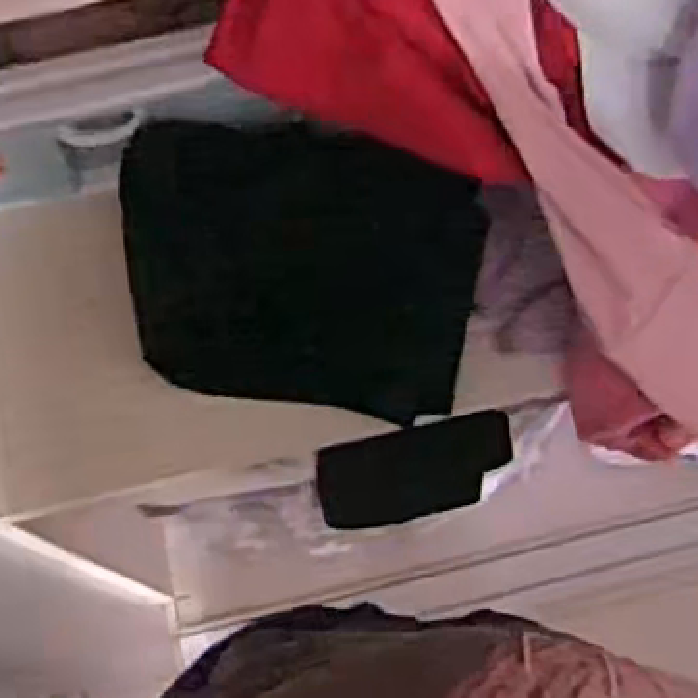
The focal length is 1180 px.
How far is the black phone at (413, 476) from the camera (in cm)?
96.6
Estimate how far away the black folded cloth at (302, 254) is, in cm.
74.9
